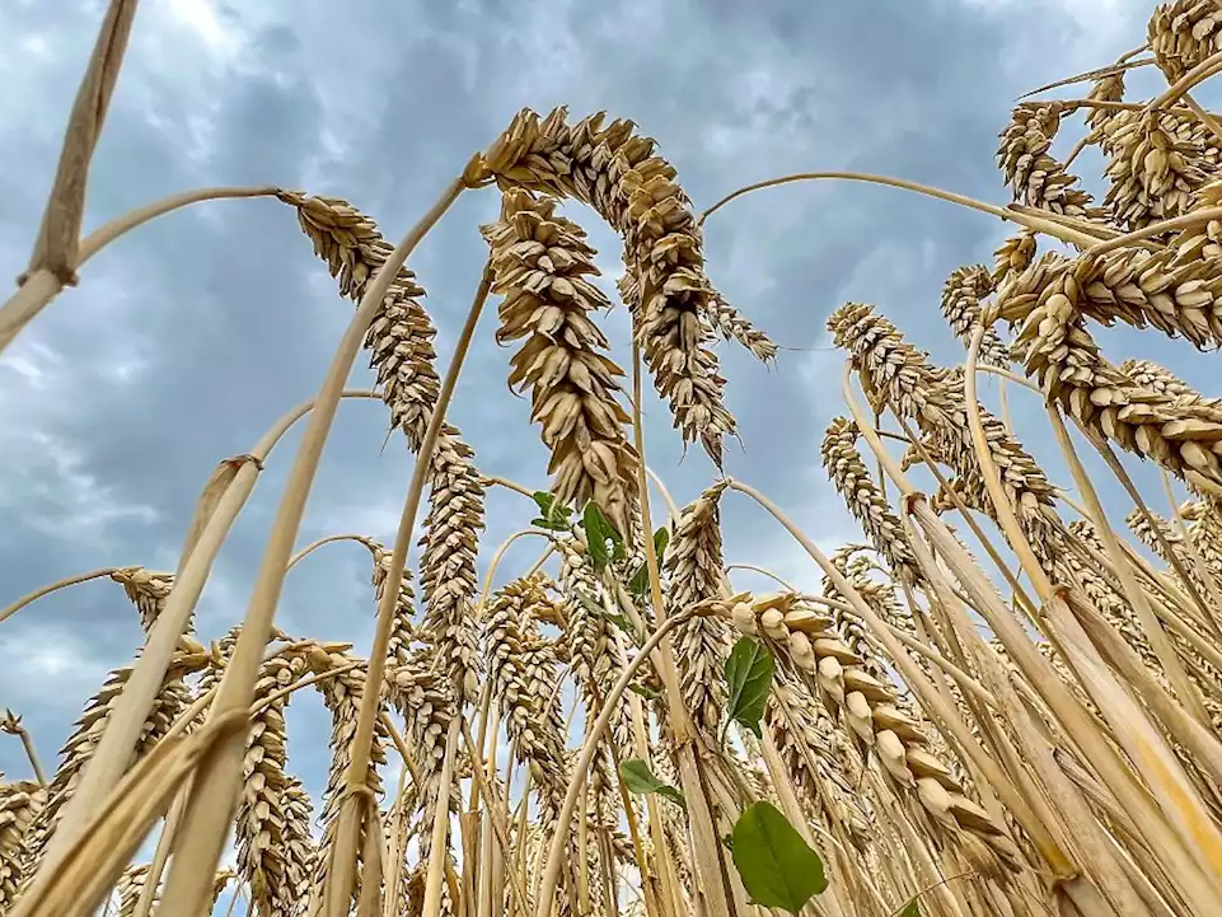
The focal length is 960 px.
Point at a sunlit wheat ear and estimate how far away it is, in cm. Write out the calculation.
Position in the image: (646, 248)
Endpoints: (552, 111), (734, 427)
Span in the image = √((734 − 552)² + (427 − 111)²) = 365 px
True span ≈ 7.5 cm
Distance from the camera = focal length × true span ÷ span in the image = 960 × 7.5 ÷ 365 = 19.7 cm
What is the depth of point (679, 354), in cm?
19.4
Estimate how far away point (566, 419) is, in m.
0.19
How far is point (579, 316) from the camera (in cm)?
19.9
